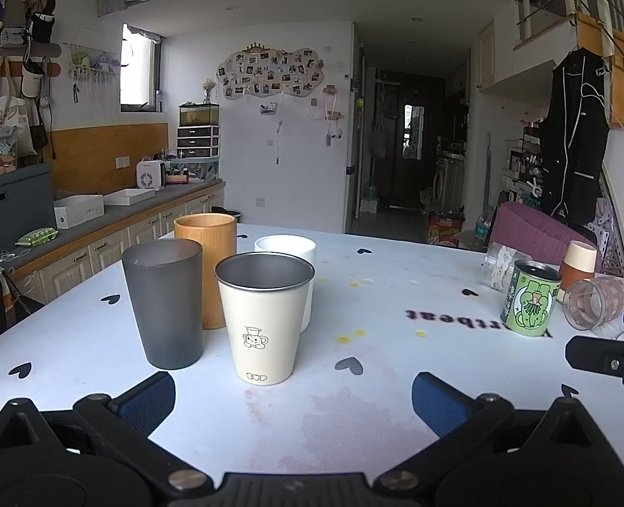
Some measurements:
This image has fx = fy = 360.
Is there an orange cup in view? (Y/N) Y.
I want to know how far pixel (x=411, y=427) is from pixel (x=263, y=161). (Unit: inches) 114
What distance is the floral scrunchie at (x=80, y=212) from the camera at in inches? No floral scrunchie in this image.
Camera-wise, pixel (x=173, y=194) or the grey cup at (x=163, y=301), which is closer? grey cup at (x=163, y=301)
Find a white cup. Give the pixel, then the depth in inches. (x=286, y=260), 12 inches
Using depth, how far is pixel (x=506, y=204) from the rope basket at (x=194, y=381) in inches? Can't see any rope basket.
